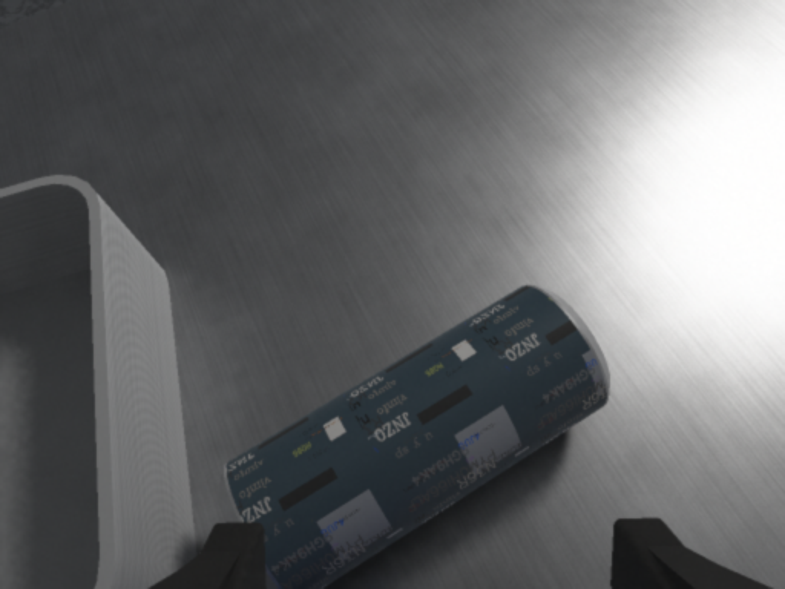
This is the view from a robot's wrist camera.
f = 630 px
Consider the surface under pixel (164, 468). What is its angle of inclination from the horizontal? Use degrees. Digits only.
90
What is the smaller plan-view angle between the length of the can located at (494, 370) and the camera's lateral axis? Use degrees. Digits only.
30
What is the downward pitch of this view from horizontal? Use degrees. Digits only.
61
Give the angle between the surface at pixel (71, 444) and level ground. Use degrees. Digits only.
0
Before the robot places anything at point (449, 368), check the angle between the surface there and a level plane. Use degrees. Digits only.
13
